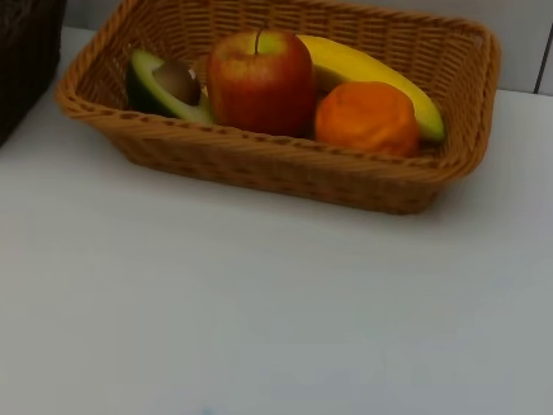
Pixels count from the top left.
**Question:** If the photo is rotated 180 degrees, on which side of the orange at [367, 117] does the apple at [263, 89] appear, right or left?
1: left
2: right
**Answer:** 2

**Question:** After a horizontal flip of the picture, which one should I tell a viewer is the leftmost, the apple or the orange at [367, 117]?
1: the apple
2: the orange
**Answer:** 2

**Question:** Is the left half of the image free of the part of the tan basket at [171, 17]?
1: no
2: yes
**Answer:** 1

